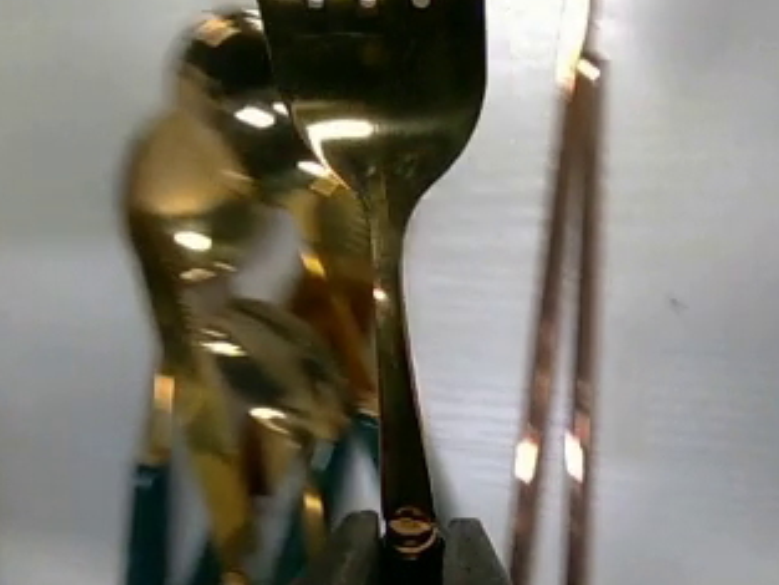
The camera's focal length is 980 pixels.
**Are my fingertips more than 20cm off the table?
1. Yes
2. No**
2. No

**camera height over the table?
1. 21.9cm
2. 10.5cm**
1. 21.9cm

